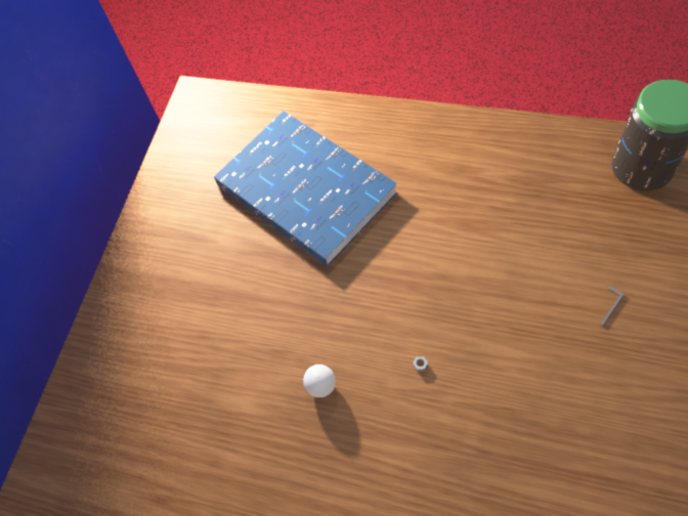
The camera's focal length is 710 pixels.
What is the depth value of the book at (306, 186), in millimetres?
1010
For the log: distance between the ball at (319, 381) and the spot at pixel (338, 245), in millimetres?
198
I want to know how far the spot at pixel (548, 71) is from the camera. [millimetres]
2047
